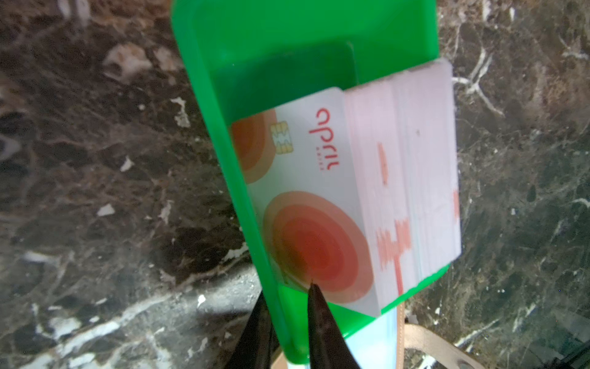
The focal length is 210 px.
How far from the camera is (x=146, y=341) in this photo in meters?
0.102

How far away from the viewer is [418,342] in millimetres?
154

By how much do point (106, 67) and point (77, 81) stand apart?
0.037ft

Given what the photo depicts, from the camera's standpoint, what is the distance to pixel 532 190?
0.200 m

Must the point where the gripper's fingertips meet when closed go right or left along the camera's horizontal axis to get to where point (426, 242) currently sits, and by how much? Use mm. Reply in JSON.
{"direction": "right", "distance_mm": 55}

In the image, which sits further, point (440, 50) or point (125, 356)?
point (440, 50)

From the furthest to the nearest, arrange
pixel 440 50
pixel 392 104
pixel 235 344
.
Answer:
pixel 440 50 → pixel 235 344 → pixel 392 104

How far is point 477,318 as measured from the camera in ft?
0.655

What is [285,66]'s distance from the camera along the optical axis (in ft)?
0.346

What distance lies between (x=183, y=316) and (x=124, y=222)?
2.11 inches

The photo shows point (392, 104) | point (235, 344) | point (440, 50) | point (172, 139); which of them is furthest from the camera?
point (440, 50)

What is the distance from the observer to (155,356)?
0.104 metres

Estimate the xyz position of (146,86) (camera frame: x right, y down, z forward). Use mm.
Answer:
(-60, -36, 87)

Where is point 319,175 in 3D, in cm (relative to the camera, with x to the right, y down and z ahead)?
(1.1, -0.1, 7.2)

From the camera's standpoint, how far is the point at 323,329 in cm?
6.8

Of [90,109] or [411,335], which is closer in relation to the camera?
[90,109]

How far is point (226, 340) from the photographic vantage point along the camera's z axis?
11.6 centimetres

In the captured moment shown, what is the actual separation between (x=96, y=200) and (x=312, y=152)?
92 mm

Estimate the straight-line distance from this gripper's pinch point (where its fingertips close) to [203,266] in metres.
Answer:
0.046

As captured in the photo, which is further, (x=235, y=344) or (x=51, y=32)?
(x=235, y=344)

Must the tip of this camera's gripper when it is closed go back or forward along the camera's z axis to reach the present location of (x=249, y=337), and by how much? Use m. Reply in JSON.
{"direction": "back", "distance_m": 0.029}

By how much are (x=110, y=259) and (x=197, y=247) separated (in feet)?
0.117

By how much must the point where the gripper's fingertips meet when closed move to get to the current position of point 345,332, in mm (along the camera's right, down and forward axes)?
(26, 16, 0)

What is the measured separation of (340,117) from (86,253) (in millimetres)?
116

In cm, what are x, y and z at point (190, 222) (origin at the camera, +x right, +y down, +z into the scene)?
(-4.8, 2.0, 10.0)

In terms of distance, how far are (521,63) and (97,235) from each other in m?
0.304

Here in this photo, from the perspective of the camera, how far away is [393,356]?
0.149 m
